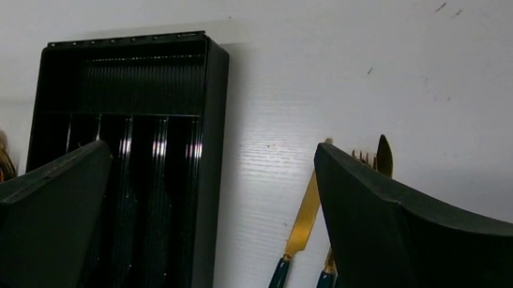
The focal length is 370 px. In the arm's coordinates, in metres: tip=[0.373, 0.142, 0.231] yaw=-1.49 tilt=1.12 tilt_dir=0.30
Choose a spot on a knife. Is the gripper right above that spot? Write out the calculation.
Knife: pixel (311, 203)
Going straight down, the gripper lands at: (312, 166)
Offset right in the image ~ -0.002 m
Offset up in the image ~ -0.034 m
Image right, in the arm's axes = (cos(yaw), sin(yaw)) = (cos(-1.49), sin(-1.49)) = (0.081, -0.997)
Image up, in the arm's axes = (-sin(yaw), cos(yaw)) = (0.997, 0.081)
Move = offset right * image right + offset up * image up = -0.002 * (0.081, -0.997) + (-0.034) * (0.997, 0.081) = (-0.034, -0.001) m
Target = tip + move = (0.373, 0.142) + (-0.034, -0.001) = (0.339, 0.141) m
Length of the move = sqrt((-0.034)**2 + (-0.001)**2) = 0.034 m
Lined up (within 0.02 m)? 0.034 >= 0.02, so no
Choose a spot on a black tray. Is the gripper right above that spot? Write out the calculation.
Black tray: pixel (146, 95)
Going straight down, the gripper lands at: (312, 166)
Offset right in the image ~ -0.178 m
Offset up in the image ~ 0.079 m
Image right, in the arm's axes = (cos(yaw), sin(yaw)) = (cos(-1.49), sin(-1.49)) = (0.081, -0.997)
Image up, in the arm's axes = (-sin(yaw), cos(yaw)) = (0.997, 0.081)
Move = offset right * image right + offset up * image up = -0.178 * (0.081, -0.997) + 0.079 * (0.997, 0.081) = (0.064, 0.184) m
Target = tip + move = (0.373, 0.142) + (0.064, 0.184) = (0.437, 0.326) m
Length of the move = sqrt(0.064**2 + 0.184**2) = 0.195 m
Lined up (within 0.02 m)? 0.195 >= 0.02, so no
